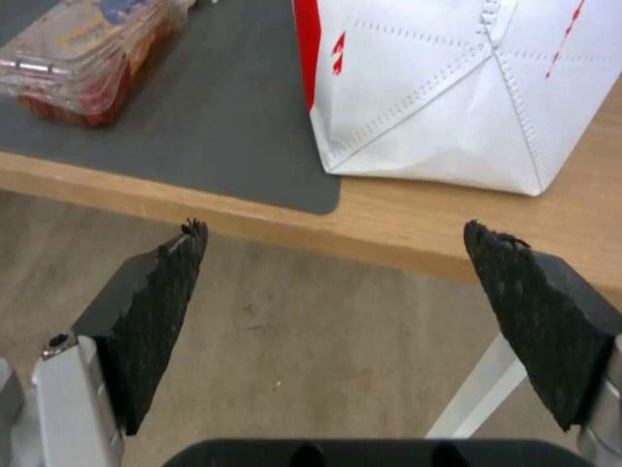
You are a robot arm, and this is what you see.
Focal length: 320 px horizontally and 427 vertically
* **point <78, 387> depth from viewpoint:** 6.5 cm
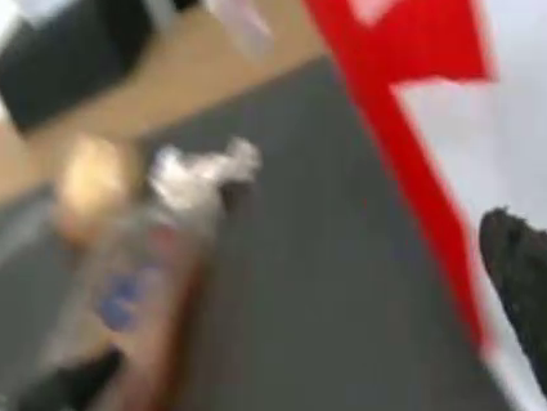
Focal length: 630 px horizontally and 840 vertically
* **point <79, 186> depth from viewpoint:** 53.9 cm
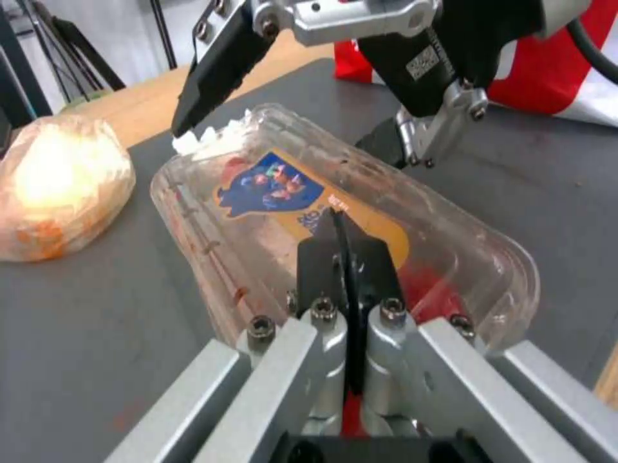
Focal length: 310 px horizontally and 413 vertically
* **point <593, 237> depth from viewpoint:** 15.8 cm
